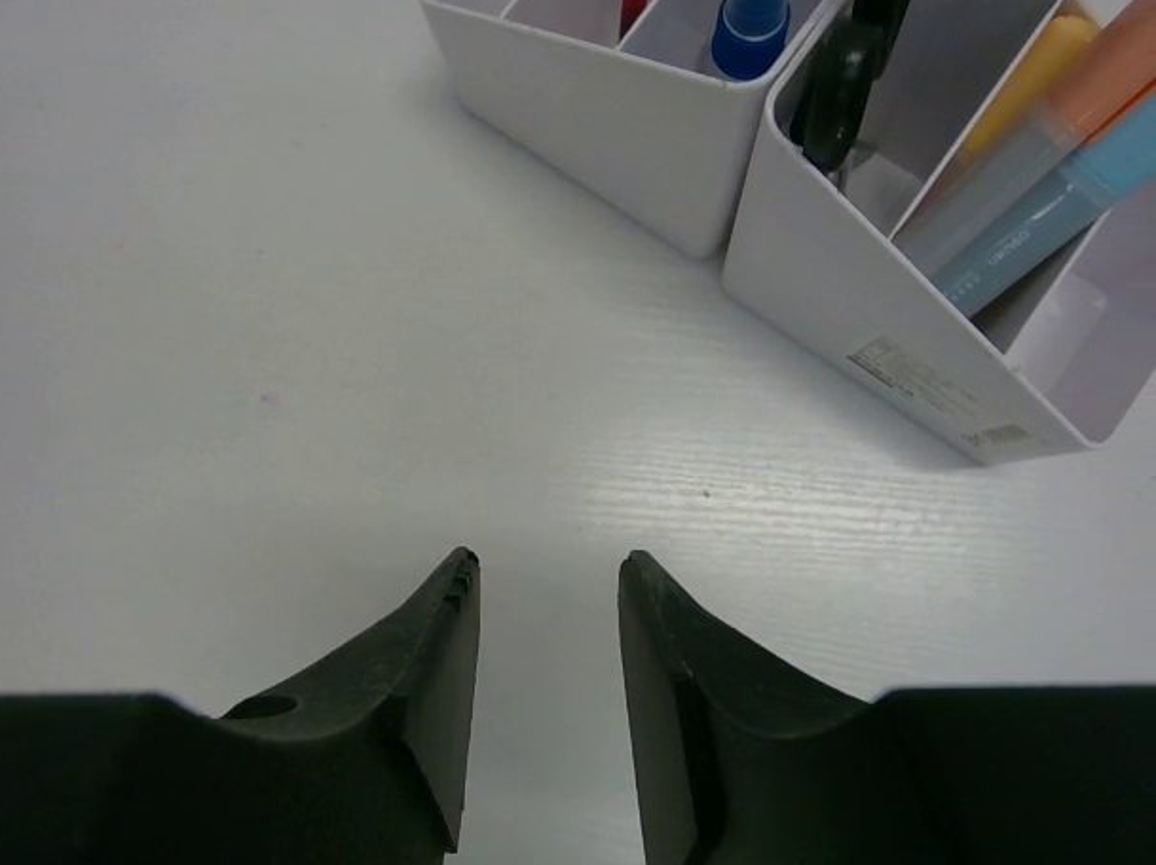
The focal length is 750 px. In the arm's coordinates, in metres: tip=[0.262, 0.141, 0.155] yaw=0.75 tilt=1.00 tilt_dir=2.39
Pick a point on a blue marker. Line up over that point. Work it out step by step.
Blue marker: at (1103, 171)
Where the gripper would land: (595, 567)
Error right in the image: about 0.154 m
Error up in the image: about 0.111 m
Image right, in the arm's axes = (cos(yaw), sin(yaw)) = (cos(0.75), sin(0.75)) = (0.732, 0.682)
Image up, in the arm's axes = (-sin(yaw), cos(yaw)) = (-0.682, 0.732)
Move = error right * image right + error up * image up = 0.154 * (0.732, 0.682) + 0.111 * (-0.682, 0.732) = (0.037, 0.186) m
Target = tip + move = (0.262, 0.141) + (0.037, 0.186) = (0.299, 0.327) m
Length of the move = sqrt(0.037^2 + 0.186^2) = 0.190 m
Lined up already (within 0.02 m)? 0.190 >= 0.02, so no
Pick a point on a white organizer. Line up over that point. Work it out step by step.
White organizer: at (652, 133)
Where the gripper would land: (595, 567)
Error right in the image: about 0.025 m
Error up in the image: about 0.143 m
Image right, in the arm's axes = (cos(yaw), sin(yaw)) = (cos(0.75), sin(0.75)) = (0.732, 0.682)
Image up, in the arm's axes = (-sin(yaw), cos(yaw)) = (-0.682, 0.732)
Move = error right * image right + error up * image up = 0.025 * (0.732, 0.682) + 0.143 * (-0.682, 0.732) = (-0.079, 0.122) m
Target = tip + move = (0.262, 0.141) + (-0.079, 0.122) = (0.183, 0.263) m
Length of the move = sqrt((-0.079)^2 + 0.122^2) = 0.145 m
Lined up already (within 0.02 m)? 0.145 >= 0.02, so no
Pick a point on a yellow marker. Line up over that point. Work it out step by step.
Yellow marker: at (1065, 38)
Where the gripper would land: (595, 567)
Error right in the image: about 0.143 m
Error up in the image: about 0.148 m
Image right, in the arm's axes = (cos(yaw), sin(yaw)) = (cos(0.75), sin(0.75)) = (0.732, 0.682)
Image up, in the arm's axes = (-sin(yaw), cos(yaw)) = (-0.682, 0.732)
Move = error right * image right + error up * image up = 0.143 * (0.732, 0.682) + 0.148 * (-0.682, 0.732) = (0.004, 0.206) m
Target = tip + move = (0.262, 0.141) + (0.004, 0.206) = (0.266, 0.347) m
Length of the move = sqrt(0.004^2 + 0.206^2) = 0.206 m
Lined up already (within 0.02 m)? 0.206 >= 0.02, so no
